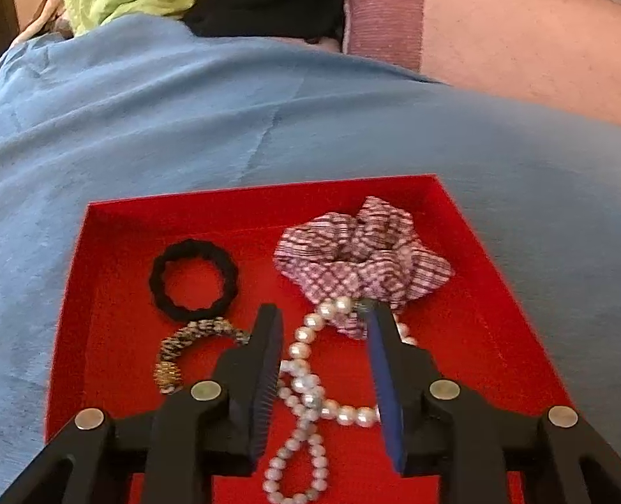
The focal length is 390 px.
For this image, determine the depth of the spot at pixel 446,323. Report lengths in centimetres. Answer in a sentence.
The spot at pixel 446,323 appears at a camera distance of 22 centimeters.

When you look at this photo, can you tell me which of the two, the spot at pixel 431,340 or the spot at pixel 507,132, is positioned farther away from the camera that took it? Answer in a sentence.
Of the spot at pixel 431,340 and the spot at pixel 507,132, the more distant from the viewpoint is the spot at pixel 507,132.

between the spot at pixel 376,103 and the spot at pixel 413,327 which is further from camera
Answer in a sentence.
Of the spot at pixel 376,103 and the spot at pixel 413,327, the more remote from the camera is the spot at pixel 376,103.

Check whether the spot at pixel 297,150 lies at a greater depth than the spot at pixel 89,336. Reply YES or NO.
YES

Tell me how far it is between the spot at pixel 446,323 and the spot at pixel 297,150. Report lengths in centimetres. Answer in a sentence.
Going straight from the spot at pixel 446,323 to the spot at pixel 297,150 covers 19 centimeters.

